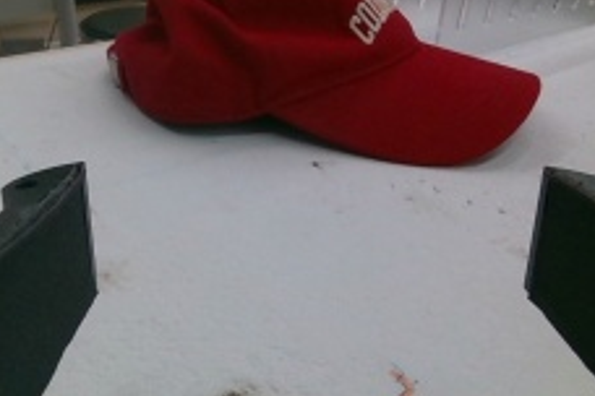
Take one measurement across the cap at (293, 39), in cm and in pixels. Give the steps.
Actual span ≈ 23.3 cm
Endpoints: (148, 16), (539, 80)
Span in the image = √((539 - 148)² + (80 - 16)²) = 396 px
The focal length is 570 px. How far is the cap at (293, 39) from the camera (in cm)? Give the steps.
Distance = focal length × actual span / span in the image = 570 × 23.3 / 396 = 33.5 cm
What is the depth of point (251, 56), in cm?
29.7
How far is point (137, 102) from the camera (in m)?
0.335
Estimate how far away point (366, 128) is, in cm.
29.9
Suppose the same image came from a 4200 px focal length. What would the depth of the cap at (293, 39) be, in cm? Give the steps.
Distance = focal length × actual span / span in the image = 4200 × 23.3 / 396 = 247.1 cm
